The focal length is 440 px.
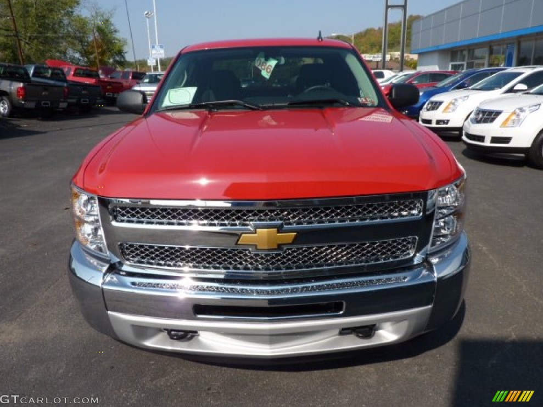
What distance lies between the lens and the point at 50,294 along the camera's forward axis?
3334 mm

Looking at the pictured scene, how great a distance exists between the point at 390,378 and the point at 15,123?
16.5m

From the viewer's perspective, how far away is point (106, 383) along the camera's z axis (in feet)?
7.73

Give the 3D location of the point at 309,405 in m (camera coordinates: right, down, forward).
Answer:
(0.19, 1.01, 2.20)

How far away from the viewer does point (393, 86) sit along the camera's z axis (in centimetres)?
355

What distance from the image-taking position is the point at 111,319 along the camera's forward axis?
6.72 ft

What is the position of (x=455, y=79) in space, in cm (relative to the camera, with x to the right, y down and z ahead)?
(529, -355, 1265)

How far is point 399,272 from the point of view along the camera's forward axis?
2.00 metres

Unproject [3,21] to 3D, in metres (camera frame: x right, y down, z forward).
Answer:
(-17.48, -11.89, 28.48)

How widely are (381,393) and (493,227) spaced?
3067 mm

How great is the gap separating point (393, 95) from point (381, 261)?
1973 mm

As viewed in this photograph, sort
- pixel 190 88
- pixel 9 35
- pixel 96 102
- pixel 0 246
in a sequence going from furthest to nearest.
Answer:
pixel 9 35 > pixel 96 102 > pixel 0 246 > pixel 190 88

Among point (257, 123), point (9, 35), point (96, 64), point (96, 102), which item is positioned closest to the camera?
point (257, 123)

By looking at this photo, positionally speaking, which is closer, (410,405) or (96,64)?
(410,405)

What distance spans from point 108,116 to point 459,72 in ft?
45.1

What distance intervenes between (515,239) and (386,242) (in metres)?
2.96

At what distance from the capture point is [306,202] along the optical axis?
1851 millimetres

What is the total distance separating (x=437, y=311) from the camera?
2.06 metres

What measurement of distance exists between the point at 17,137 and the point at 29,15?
2366cm

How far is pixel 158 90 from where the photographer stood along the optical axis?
341 centimetres

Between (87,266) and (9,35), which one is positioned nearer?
(87,266)

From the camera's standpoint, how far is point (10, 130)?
13493 millimetres

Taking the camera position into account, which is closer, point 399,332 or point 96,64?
point 399,332
